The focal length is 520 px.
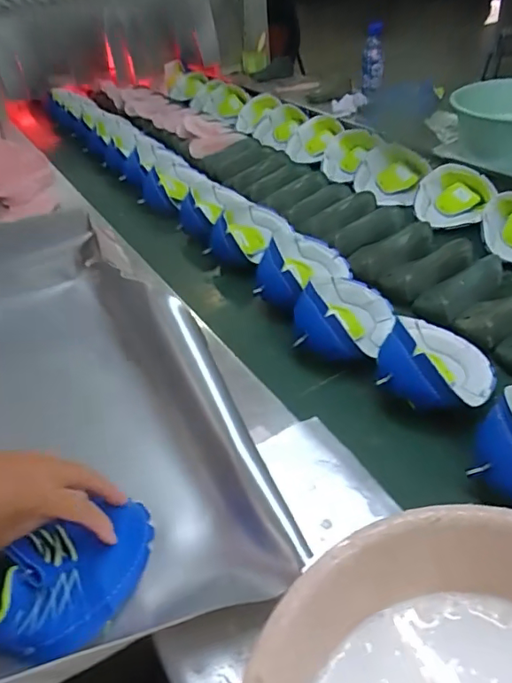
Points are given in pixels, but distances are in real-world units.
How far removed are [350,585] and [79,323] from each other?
0.546m

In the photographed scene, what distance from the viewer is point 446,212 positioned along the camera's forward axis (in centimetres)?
103.8

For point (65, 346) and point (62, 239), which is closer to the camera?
point (65, 346)

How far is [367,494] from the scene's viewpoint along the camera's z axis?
537 millimetres

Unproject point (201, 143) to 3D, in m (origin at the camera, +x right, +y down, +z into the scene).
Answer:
(-0.145, -0.530, 1.371)

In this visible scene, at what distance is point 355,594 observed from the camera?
1.235 feet

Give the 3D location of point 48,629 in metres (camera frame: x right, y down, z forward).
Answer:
(-0.163, 0.226, 0.422)

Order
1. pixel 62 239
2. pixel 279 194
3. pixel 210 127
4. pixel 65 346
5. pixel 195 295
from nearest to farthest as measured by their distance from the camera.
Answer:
1. pixel 65 346
2. pixel 62 239
3. pixel 195 295
4. pixel 279 194
5. pixel 210 127

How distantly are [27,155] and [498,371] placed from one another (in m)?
1.229

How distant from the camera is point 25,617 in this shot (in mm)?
416

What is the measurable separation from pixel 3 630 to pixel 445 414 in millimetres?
484

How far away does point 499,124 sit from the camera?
3.908 feet

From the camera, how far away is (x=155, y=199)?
3.838ft

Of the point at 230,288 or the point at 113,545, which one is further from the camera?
the point at 230,288

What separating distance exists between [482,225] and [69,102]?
159.9 centimetres

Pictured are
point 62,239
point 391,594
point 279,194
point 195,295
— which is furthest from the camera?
point 279,194

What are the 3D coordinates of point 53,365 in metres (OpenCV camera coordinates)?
(-0.281, 0.033, 0.733)

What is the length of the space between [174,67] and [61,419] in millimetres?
1797

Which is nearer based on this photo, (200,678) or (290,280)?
(200,678)

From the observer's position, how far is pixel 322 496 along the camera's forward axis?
0.541 meters

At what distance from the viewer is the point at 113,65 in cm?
191.4

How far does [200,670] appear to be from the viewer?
16.53 inches

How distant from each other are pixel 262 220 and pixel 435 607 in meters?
0.770
